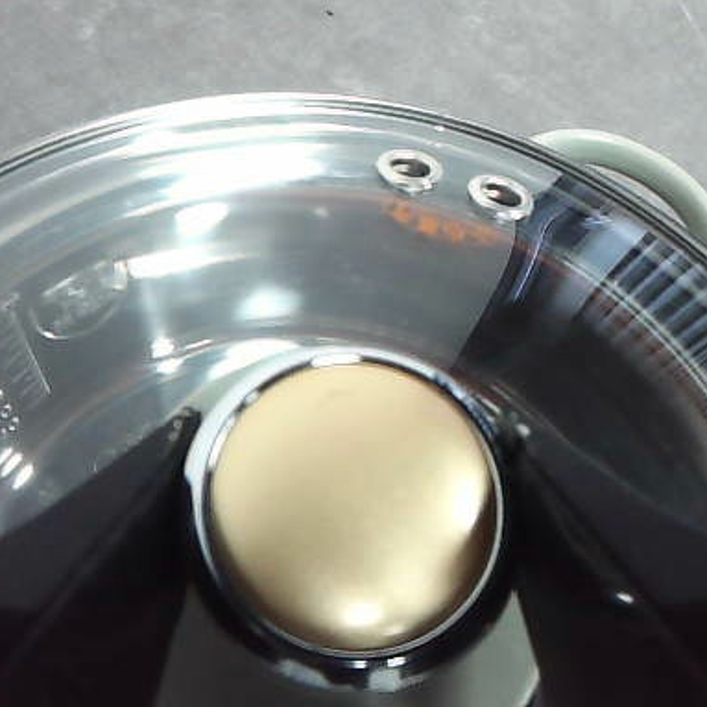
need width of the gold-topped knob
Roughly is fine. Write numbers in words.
three centimetres
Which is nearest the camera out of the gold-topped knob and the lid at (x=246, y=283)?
the gold-topped knob
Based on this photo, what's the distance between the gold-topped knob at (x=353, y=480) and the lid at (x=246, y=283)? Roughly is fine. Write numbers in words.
eleven centimetres
